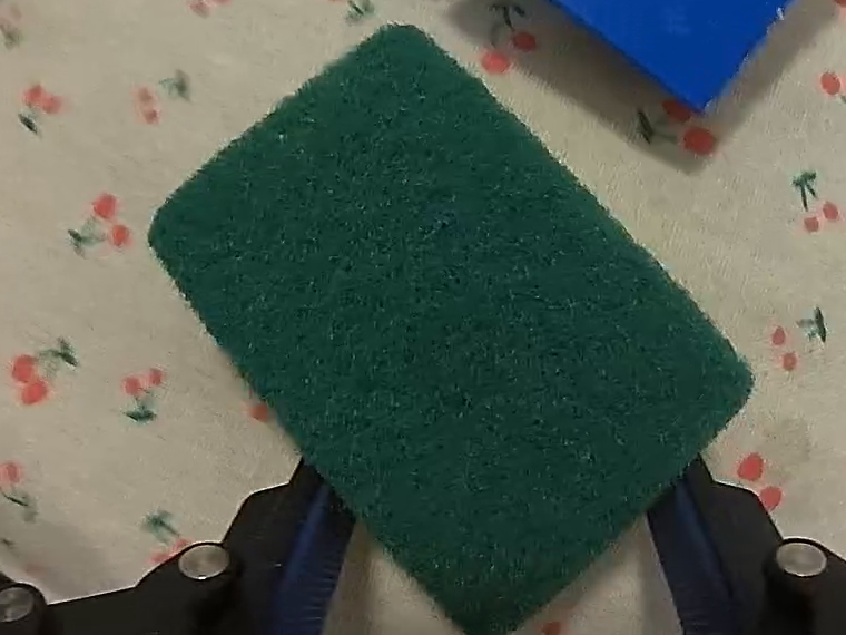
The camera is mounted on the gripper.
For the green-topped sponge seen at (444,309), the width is 2.2in.
